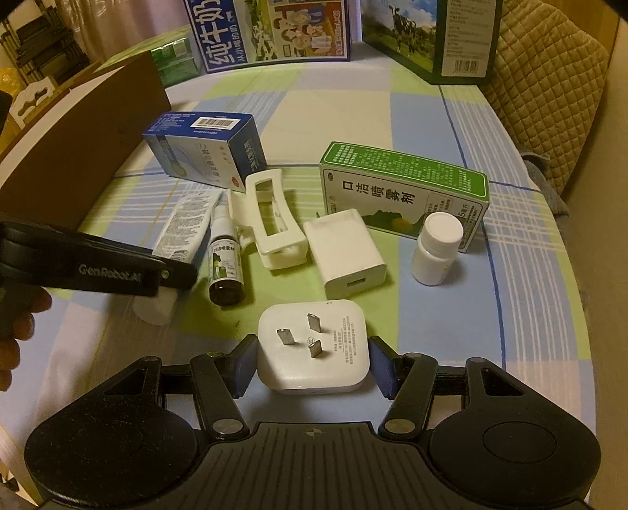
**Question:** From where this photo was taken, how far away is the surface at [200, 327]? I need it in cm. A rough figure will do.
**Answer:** 19 cm or so.

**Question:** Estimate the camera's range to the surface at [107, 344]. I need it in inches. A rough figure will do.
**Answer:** Roughly 7 in.

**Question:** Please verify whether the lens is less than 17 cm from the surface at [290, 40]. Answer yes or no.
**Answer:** No.

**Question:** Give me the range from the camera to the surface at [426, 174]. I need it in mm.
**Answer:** That's 171 mm.

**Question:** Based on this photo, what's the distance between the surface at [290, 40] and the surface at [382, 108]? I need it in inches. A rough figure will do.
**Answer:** It comes to 10 in.

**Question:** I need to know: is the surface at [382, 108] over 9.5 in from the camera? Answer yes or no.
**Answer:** Yes.

